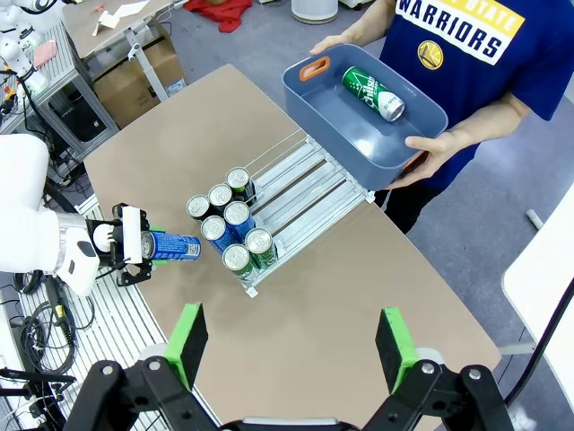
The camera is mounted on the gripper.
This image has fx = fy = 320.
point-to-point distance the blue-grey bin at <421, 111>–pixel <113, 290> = 95 centimetres.
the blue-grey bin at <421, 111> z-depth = 56 centimetres.
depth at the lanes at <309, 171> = 82 centimetres.
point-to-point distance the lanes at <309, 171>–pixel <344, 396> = 54 centimetres.
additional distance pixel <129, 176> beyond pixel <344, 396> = 25 centimetres.
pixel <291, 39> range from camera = 226 centimetres.
